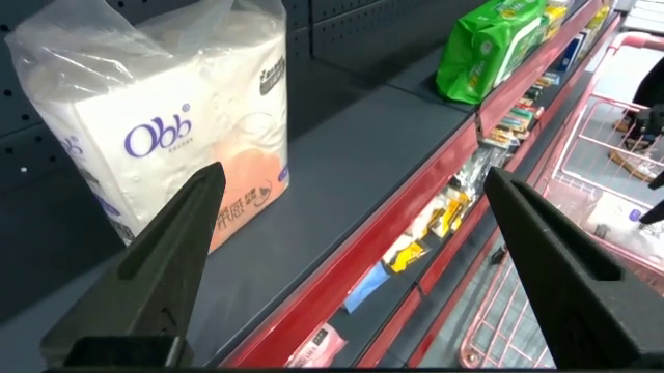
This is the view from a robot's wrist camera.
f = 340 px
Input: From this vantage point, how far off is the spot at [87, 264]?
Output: 298mm
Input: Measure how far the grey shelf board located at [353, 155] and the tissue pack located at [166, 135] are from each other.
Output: 237mm
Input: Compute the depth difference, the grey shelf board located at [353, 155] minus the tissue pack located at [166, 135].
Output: 199mm
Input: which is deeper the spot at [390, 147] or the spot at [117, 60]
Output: the spot at [390, 147]
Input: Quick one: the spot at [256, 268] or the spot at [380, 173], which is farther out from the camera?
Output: the spot at [380, 173]
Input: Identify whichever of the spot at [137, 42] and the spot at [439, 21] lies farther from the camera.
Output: the spot at [439, 21]
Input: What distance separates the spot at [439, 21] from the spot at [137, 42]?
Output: 735mm
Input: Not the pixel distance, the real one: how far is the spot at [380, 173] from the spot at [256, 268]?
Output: 171mm
